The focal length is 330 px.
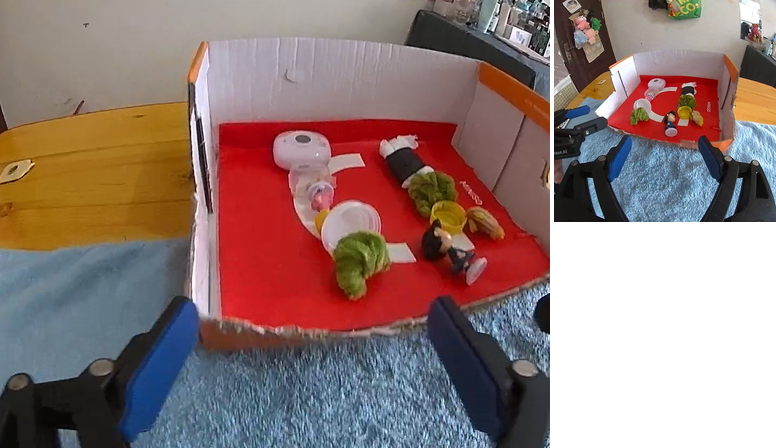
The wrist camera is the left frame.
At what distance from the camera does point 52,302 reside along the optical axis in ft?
0.63

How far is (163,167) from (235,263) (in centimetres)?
14.5

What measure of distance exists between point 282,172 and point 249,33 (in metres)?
1.06

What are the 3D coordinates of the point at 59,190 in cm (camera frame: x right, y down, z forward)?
(-22.0, -3.1, 28.4)

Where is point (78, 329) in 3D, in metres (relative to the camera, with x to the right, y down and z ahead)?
(-0.129, 0.068, 0.180)

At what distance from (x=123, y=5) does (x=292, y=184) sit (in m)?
1.17

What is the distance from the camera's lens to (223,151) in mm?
310

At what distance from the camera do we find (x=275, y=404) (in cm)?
15.7

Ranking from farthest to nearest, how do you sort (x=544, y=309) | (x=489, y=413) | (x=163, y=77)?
1. (x=163, y=77)
2. (x=544, y=309)
3. (x=489, y=413)

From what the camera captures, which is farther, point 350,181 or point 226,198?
point 350,181

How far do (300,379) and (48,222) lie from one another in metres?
0.25

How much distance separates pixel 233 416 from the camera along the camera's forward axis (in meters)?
0.15

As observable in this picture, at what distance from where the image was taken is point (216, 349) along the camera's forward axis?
6.95 inches

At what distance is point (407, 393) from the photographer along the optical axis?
0.16 metres

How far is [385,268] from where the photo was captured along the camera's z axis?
20.8cm

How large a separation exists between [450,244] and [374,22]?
1.25 metres

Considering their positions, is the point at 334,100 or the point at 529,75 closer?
the point at 334,100

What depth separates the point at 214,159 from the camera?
0.947 feet

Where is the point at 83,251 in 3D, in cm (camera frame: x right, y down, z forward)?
(-14.5, 2.2, 22.0)

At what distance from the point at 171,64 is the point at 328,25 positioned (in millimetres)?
629

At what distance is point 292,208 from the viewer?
25.7 cm

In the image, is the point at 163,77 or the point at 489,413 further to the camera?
the point at 163,77

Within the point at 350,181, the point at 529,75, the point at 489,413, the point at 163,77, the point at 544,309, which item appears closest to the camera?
the point at 489,413
